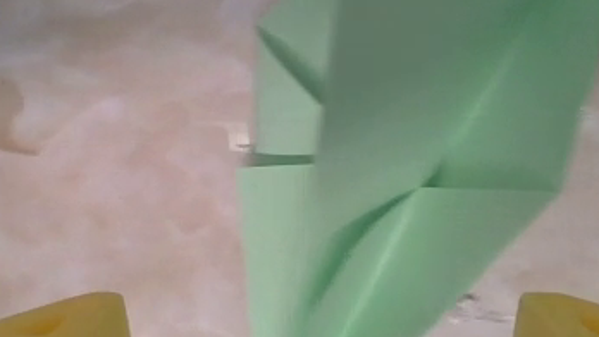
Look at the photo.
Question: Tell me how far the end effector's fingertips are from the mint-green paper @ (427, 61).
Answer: Approximately 95 mm

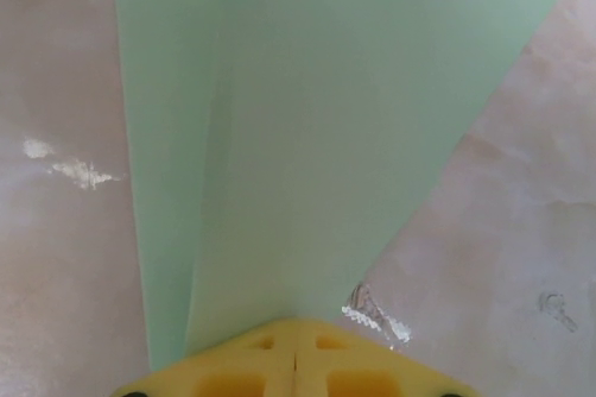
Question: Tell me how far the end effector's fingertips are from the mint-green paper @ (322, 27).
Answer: Approximately 71 mm

